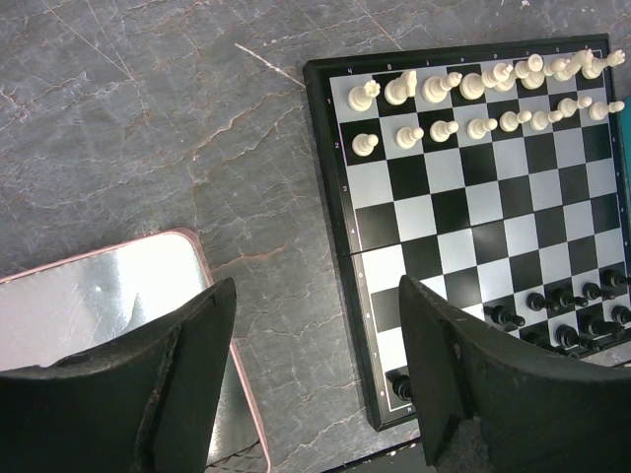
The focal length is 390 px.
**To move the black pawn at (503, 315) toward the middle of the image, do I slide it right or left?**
Left.

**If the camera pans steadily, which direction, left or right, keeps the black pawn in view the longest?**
Right.

